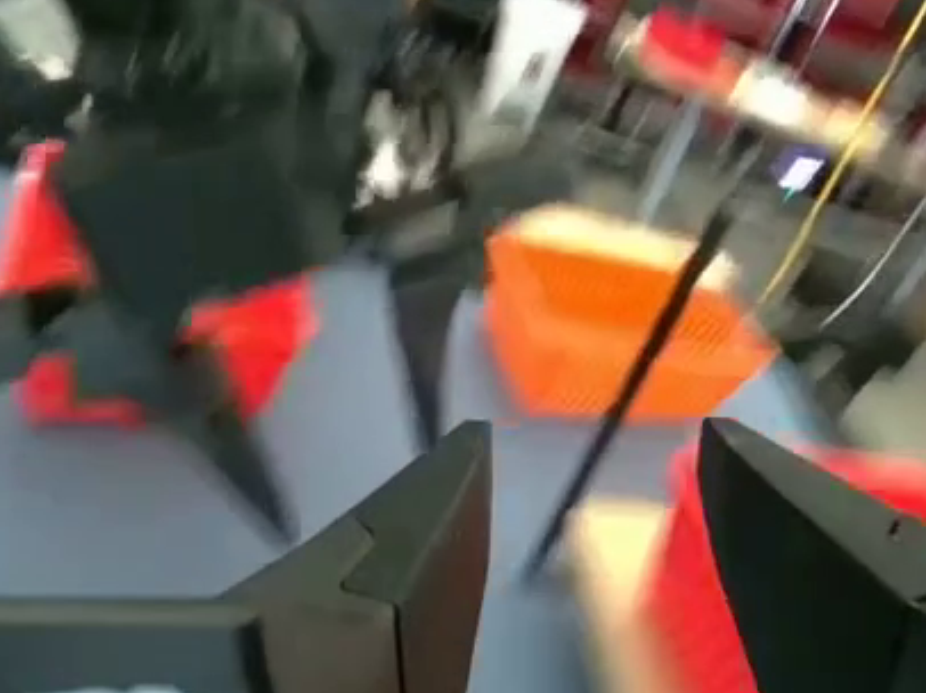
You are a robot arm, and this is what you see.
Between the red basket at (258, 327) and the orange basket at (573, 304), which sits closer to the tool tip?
The nearer one: the red basket.
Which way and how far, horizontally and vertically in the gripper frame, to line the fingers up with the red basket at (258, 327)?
To center the red basket at (258, 327) on the tool axis, the gripper moves 12.1 cm left and 5.4 cm down.
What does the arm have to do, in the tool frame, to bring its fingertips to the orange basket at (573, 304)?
You'd move 2.2 cm right, 11.4 cm down and 38.7 cm forward.
